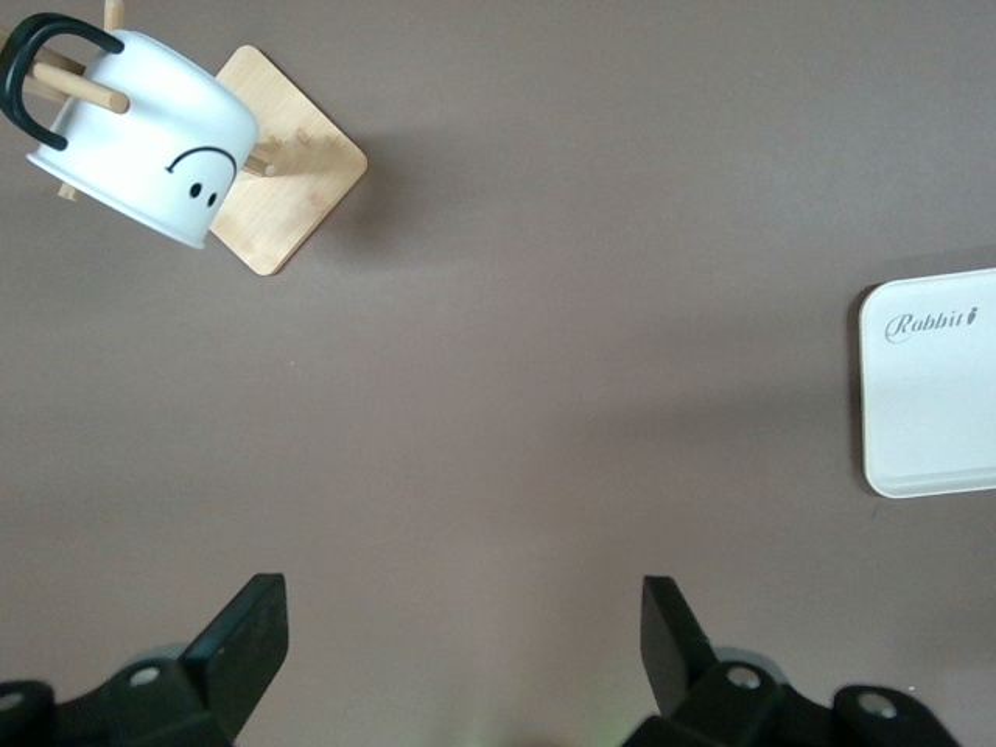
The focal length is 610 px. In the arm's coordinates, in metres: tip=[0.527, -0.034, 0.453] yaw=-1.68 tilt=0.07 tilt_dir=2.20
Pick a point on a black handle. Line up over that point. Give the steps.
Black handle: pixel (39, 27)
Where the gripper would land: (516, 380)
Offset right in the image ≈ -0.212 m
Offset up in the image ≈ 0.215 m
Image right, in the arm's axes = (cos(yaw), sin(yaw)) = (cos(-1.68), sin(-1.68)) = (-0.109, -0.994)
Image up, in the arm's axes = (-sin(yaw), cos(yaw)) = (0.994, -0.109)
Move = offset right * image right + offset up * image up = -0.212 * (-0.109, -0.994) + 0.215 * (0.994, -0.109) = (0.237, 0.187) m
Target = tip + move = (0.527, -0.034) + (0.237, 0.187) = (0.764, 0.153) m
Distance to move = sqrt(0.237^2 + 0.187^2) = 0.302 m
Lined up before moving (within 0.02 m)? 0.302 >= 0.02, so no
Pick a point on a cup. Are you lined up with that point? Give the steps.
Cup: pixel (161, 162)
Where the gripper would land: (516, 380)
Offset right in the image ≈ -0.176 m
Offset up in the image ≈ 0.159 m
Image right, in the arm's axes = (cos(yaw), sin(yaw)) = (cos(-1.68), sin(-1.68)) = (-0.109, -0.994)
Image up, in the arm's axes = (-sin(yaw), cos(yaw)) = (0.994, -0.109)
Move = offset right * image right + offset up * image up = -0.176 * (-0.109, -0.994) + 0.159 * (0.994, -0.109) = (0.177, 0.158) m
Target = tip + move = (0.527, -0.034) + (0.177, 0.158) = (0.704, 0.124) m
Distance to move = sqrt(0.177^2 + 0.158^2) = 0.237 m
Lined up (within 0.02 m)? 0.237 >= 0.02, so no
